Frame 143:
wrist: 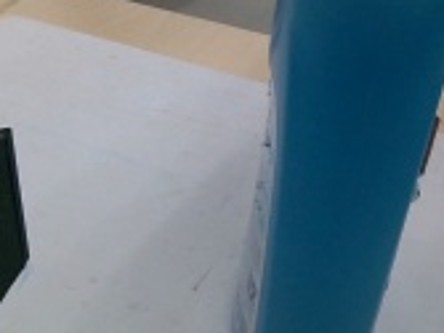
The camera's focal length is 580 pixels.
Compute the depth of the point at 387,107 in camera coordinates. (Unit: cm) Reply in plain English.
About 13.3 cm.

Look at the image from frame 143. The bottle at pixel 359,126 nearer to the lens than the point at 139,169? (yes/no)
yes

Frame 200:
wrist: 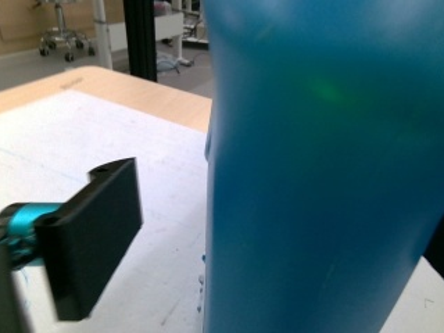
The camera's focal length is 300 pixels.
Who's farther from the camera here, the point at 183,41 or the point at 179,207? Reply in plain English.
I think the point at 183,41.

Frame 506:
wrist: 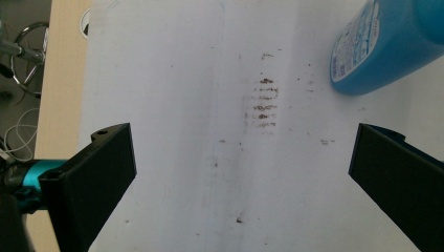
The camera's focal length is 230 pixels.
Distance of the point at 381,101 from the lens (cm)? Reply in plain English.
I'd say 26.7 cm.

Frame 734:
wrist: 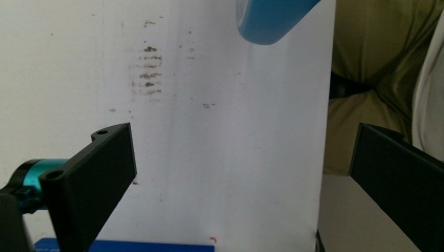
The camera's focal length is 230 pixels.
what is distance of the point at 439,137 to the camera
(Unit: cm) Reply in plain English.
The depth is 35.8 cm.

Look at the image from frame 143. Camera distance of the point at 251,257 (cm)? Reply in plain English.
Close to 19.4 cm.

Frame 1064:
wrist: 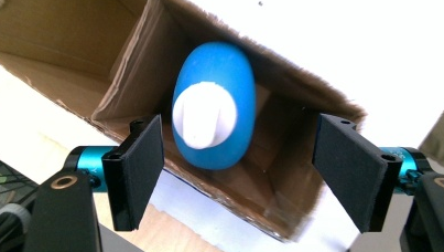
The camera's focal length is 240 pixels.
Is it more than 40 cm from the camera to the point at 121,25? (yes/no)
no

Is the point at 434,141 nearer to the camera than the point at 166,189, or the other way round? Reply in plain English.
I'd say the point at 166,189.

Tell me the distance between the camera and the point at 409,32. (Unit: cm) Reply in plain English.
Around 28.6 cm.

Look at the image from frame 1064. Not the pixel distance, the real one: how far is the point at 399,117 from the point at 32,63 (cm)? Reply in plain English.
They're about 39.2 cm apart.

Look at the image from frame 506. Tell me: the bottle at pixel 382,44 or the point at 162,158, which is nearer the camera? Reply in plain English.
The bottle at pixel 382,44, it seems.

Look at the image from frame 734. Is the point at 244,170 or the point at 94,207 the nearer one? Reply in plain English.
The point at 94,207.

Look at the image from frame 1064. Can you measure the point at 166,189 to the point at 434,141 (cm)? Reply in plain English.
Around 45.5 cm, point to point.

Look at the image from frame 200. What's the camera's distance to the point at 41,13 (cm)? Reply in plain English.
That's 228.4 cm.

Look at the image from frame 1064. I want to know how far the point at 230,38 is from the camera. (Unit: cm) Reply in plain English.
The point at 230,38 sits about 16.8 cm away.

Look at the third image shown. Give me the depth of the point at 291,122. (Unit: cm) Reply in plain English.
The camera is 28.2 cm from the point at 291,122.

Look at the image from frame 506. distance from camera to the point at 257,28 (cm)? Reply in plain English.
Maybe 29.4 cm.

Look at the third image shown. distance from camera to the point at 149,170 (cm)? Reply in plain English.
30.9 cm from the camera.

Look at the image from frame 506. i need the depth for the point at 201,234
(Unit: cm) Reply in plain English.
Somewhere near 29.4 cm.

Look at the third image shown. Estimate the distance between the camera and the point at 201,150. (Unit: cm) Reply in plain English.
That's 29.9 cm.

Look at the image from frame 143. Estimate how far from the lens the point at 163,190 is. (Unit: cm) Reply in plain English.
Its depth is about 29.6 cm.

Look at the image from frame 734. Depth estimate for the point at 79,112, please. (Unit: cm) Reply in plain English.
It's roughly 30.2 cm from the lens.

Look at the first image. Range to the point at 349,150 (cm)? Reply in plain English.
Close to 14.0 cm.

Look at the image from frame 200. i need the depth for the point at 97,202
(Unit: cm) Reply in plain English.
Around 7.9 cm.

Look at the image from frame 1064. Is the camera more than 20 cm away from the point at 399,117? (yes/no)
yes

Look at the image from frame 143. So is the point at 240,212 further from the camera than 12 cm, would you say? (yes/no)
yes

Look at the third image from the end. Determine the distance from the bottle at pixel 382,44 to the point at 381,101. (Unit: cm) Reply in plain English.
The distance is about 13.2 cm.

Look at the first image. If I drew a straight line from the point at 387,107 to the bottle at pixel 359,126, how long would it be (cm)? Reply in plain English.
About 0.8 cm.

